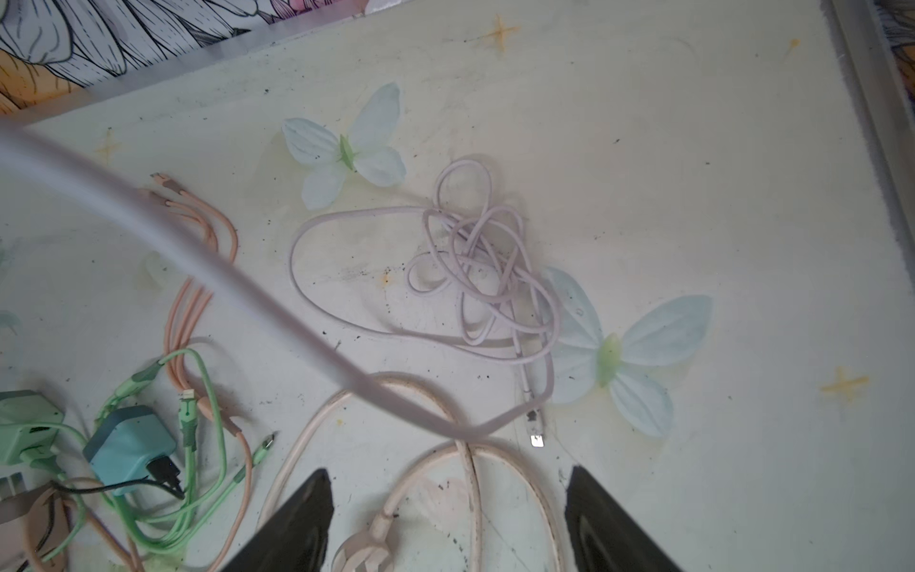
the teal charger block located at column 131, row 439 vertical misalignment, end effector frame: Down by 0.101 metres
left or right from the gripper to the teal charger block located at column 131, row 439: Left
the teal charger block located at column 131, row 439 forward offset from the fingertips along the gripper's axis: 0.108 metres
